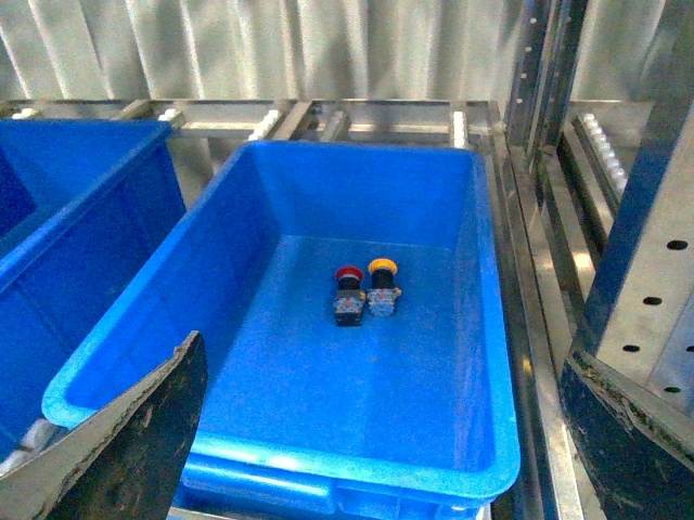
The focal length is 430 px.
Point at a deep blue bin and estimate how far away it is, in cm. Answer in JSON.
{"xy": [384, 417], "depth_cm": 46.9}
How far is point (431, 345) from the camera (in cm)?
54.3
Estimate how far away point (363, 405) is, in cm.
48.2
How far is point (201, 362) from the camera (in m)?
0.096
